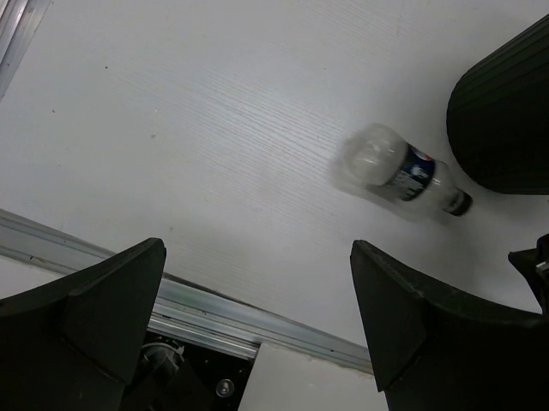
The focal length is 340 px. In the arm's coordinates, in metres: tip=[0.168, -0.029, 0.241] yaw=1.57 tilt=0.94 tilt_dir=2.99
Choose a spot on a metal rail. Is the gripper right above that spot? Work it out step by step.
Metal rail: pixel (214, 300)
Going straight down, the gripper lands at: (223, 231)
Offset right in the image ≈ -0.008 m
Offset up in the image ≈ -0.078 m
Image right, in the arm's axes = (cos(yaw), sin(yaw)) = (cos(1.57), sin(1.57)) = (0.001, 1.000)
Image up, in the arm's axes = (-sin(yaw), cos(yaw)) = (-1.000, 0.001)
Move = offset right × image right + offset up × image up = -0.008 × (0.001, 1.000) + (-0.078) × (-1.000, 0.001) = (0.078, -0.008) m
Goal = tip + move = (0.168, -0.029) + (0.078, -0.008) = (0.246, -0.037) m
Distance to move = √(0.078² + (-0.008)²) = 0.078 m
Lined up (within 0.02 m)? 0.078 ≥ 0.02, so no
